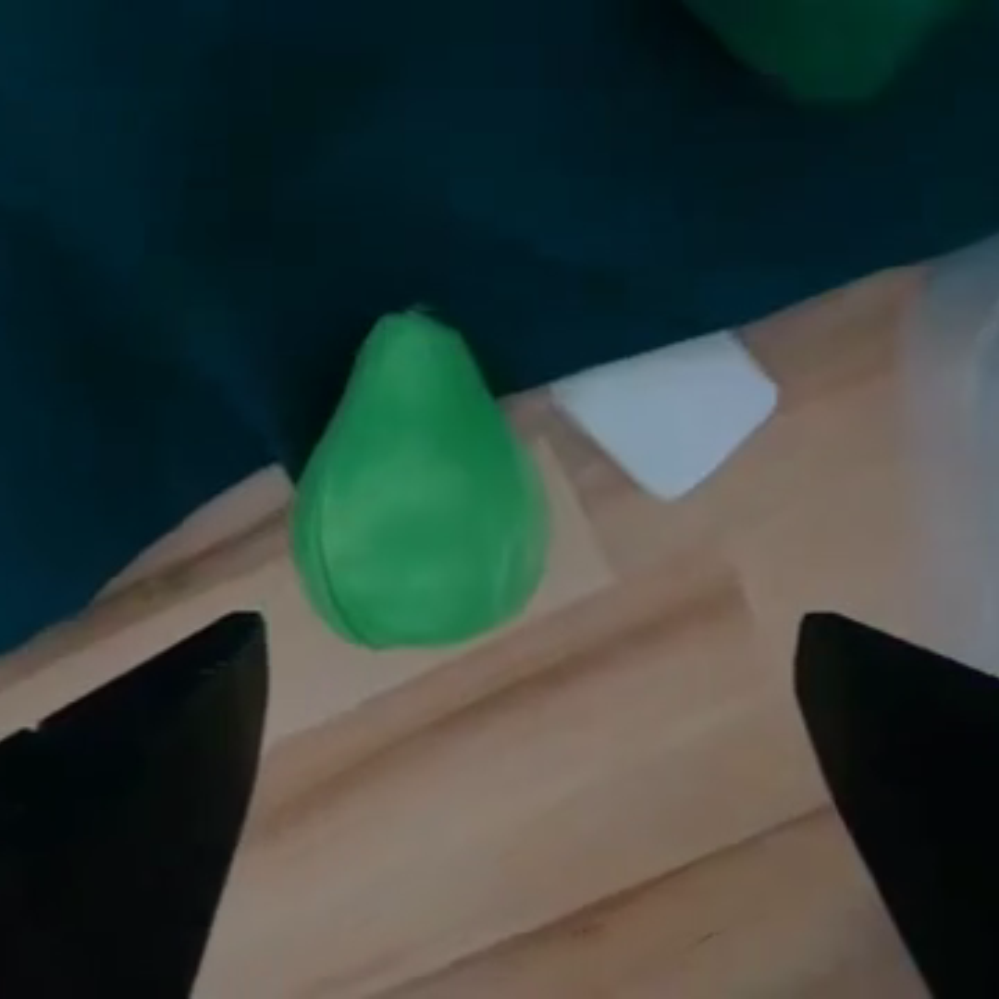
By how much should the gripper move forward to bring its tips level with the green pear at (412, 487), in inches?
2.0 in in the pointing direction.

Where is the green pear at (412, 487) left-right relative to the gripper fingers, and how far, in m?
Probably 0.018 m left.

